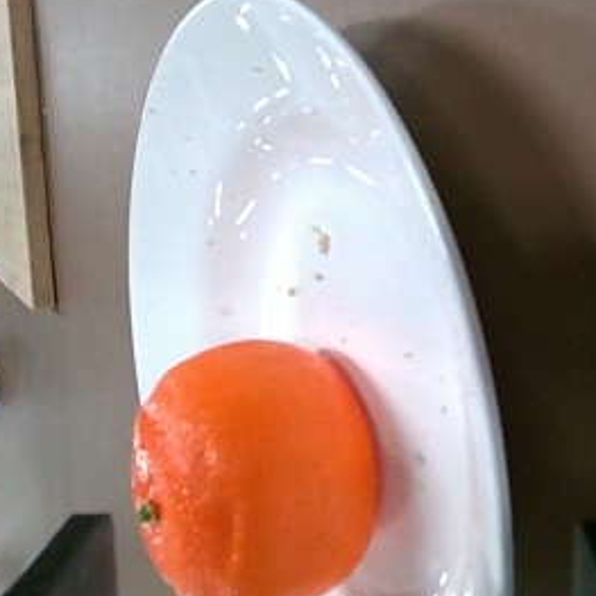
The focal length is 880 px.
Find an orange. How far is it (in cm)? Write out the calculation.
Position in the image: (254, 463)
Edge pixels: (137, 500), (375, 452)
Size in the image = √((375 - 137)² + (500 - 452)²) = 243 px
Physical size ≈ 6.5 cm
Distance = focal length · physical size / size in the image = 880 · 6.5 / 243 = 23.5 cm
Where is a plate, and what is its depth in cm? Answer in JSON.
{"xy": [291, 223], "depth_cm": 27.8}
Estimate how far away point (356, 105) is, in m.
0.205
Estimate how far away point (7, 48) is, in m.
0.640
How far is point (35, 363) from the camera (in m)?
0.745
